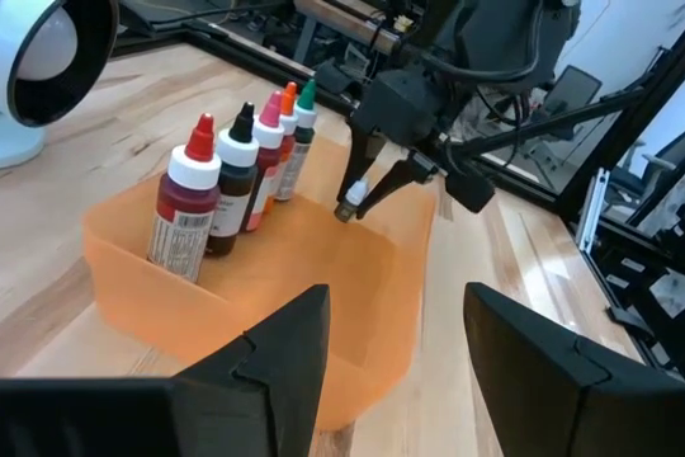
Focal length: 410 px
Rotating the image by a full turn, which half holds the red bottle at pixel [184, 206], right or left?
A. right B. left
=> B.
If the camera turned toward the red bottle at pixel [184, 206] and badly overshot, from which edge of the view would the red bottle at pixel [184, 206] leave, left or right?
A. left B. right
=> B.
